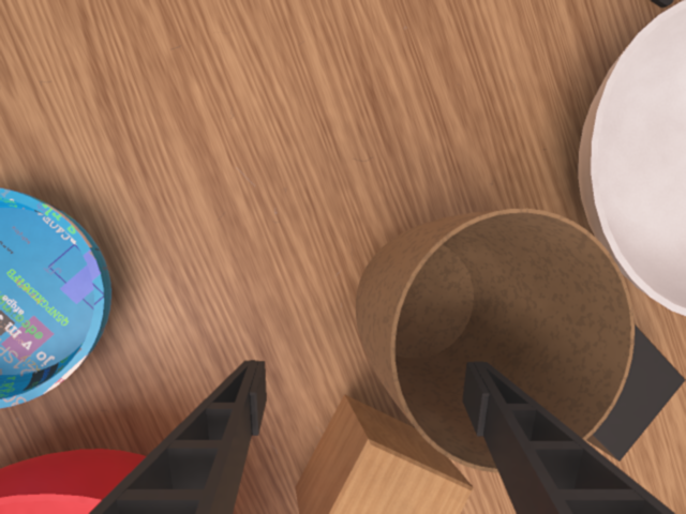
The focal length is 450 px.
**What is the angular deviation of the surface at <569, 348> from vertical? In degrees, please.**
About 2 deg

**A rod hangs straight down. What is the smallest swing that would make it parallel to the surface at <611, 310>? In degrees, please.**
About 0 deg

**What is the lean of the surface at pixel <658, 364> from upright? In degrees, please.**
About 90 deg

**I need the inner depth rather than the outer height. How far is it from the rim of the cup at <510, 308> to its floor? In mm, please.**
About 84 mm

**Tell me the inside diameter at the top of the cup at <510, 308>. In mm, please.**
About 76 mm

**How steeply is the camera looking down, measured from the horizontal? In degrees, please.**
About 79 deg

